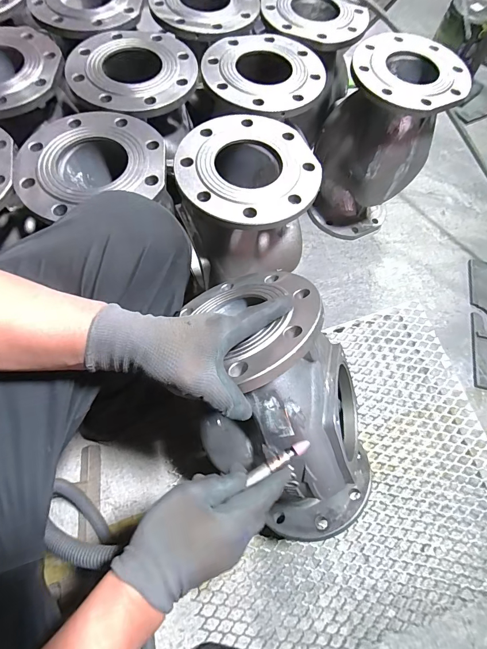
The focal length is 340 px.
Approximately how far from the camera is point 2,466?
32.2cm

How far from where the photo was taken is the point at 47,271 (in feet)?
1.04

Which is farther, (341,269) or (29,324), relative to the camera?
(341,269)

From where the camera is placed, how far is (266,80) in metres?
0.57

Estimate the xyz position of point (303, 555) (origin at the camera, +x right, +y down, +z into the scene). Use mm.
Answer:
(110, 424, 627)

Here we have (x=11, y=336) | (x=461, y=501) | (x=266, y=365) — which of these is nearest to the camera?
(x=11, y=336)

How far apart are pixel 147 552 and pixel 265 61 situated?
28.47 inches

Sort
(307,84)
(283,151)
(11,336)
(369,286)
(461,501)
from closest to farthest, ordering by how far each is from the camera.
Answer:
(11,336)
(283,151)
(307,84)
(461,501)
(369,286)

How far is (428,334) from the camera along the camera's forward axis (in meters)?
0.73

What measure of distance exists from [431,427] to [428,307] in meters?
0.30

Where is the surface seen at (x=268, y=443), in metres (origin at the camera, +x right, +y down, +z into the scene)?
(0.029, 0.139, 0.401)

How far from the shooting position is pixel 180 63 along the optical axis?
0.58 metres

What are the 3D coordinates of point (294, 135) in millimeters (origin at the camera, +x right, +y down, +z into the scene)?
(80, -293, 529)

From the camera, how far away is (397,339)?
0.74m

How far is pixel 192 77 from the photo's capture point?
1.860 feet

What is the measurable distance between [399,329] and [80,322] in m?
0.67

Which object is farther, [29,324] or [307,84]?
[307,84]

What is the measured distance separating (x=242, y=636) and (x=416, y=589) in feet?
1.04

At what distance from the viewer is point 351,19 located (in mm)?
647

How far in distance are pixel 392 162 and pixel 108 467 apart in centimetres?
82.8

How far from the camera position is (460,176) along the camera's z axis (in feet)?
3.32

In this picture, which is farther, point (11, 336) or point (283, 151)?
point (283, 151)

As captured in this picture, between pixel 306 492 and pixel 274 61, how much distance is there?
2.230 feet
